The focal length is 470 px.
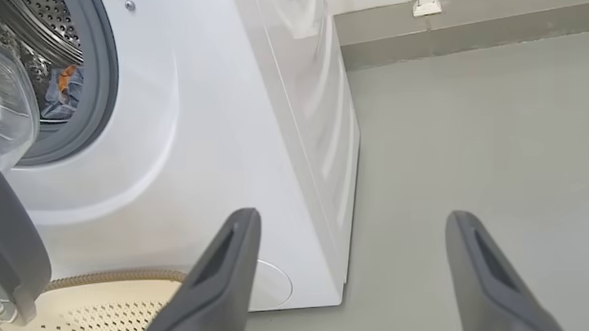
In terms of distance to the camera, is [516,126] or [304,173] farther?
[516,126]

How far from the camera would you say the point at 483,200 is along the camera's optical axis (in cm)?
64.3

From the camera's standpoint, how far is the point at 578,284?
1.621 ft

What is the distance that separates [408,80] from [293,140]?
1.983 ft

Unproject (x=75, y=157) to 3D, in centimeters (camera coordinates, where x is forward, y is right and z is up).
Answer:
(50.4, -22.4, 0.9)

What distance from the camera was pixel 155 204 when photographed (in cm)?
50.2

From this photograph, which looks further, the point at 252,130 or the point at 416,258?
the point at 416,258

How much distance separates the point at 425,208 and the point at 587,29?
61.7cm

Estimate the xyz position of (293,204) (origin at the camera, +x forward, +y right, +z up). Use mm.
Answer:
(472, 0, -39)

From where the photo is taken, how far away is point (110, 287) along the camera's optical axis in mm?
575

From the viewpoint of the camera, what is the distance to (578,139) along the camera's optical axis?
682 millimetres

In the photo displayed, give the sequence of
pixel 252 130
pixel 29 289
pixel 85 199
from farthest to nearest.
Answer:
pixel 85 199 → pixel 252 130 → pixel 29 289

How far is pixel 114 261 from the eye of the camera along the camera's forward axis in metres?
0.572

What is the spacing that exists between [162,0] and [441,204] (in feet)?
1.537

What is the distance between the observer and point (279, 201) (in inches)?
18.54

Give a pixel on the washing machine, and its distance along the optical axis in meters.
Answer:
(225, 43), 0.379 meters

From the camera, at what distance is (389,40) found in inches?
39.94

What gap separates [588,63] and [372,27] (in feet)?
1.516
